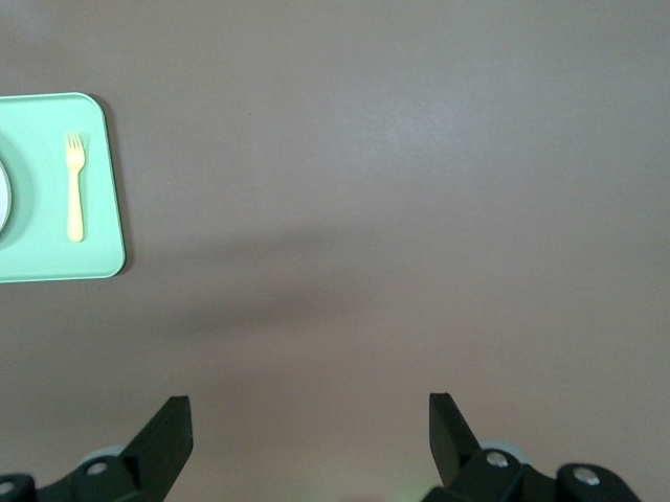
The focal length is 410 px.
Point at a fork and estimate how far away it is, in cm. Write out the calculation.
Position in the image: (75, 157)
Edges: (75, 134), (75, 242)
Apparent span = 242 − 134 = 108 px
Real span ≈ 15.7 cm
Depth = focal length × real span / apparent span = 410 × 15.7 / 108 = 59.6 cm
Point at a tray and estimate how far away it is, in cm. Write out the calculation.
Position in the image: (38, 251)
Edges: (54, 94), (62, 278)
Apparent span = √((62 − 54)² + (278 − 94)²) = 184 px
Real span ≈ 26.9 cm
Depth = focal length × real span / apparent span = 410 × 26.9 / 184 = 59.9 cm
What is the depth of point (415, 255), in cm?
59.9
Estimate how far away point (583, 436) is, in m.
0.65
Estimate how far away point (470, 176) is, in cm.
57.4
